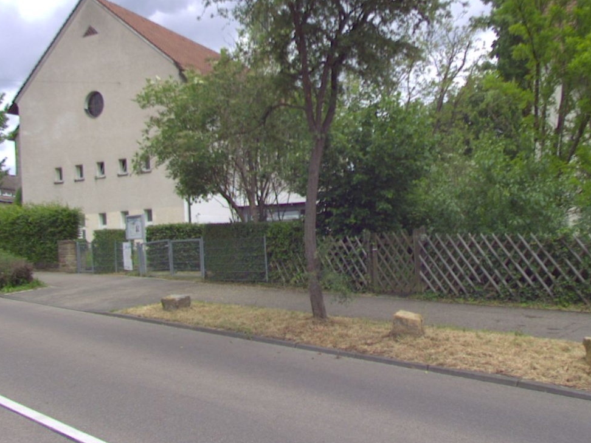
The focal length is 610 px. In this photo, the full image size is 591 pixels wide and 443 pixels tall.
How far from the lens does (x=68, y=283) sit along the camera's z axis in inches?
703

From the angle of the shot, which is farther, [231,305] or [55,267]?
[55,267]

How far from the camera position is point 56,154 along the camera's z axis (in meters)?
36.1

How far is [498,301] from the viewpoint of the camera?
34.1ft

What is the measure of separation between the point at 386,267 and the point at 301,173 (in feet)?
13.0

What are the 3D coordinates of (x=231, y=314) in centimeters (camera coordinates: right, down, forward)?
(-107, 150, 1004)

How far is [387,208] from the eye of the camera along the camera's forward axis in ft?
39.9

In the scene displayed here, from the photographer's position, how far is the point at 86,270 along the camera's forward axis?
71.1 feet

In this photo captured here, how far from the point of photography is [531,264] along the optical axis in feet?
32.9

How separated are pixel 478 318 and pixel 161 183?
25.9 metres

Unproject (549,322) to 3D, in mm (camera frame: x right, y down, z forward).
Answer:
(3559, 1383, 8473)

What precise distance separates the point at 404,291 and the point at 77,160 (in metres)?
28.3

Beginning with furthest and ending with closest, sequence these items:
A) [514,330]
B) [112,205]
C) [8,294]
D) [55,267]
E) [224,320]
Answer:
1. [112,205]
2. [55,267]
3. [8,294]
4. [224,320]
5. [514,330]

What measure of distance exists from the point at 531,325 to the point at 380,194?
5206 millimetres

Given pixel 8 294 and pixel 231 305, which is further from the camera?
pixel 8 294

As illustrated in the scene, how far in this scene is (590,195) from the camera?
1088 cm

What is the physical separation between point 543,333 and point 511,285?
2.41m

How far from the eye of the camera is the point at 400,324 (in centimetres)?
895

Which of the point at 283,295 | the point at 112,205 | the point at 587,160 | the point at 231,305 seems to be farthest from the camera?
the point at 112,205

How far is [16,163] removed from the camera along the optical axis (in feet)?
130

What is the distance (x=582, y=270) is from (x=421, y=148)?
3.97 meters

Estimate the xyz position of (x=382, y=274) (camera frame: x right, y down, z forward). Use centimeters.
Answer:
(184, 110, 1272)

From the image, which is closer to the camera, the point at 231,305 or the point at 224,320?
the point at 224,320
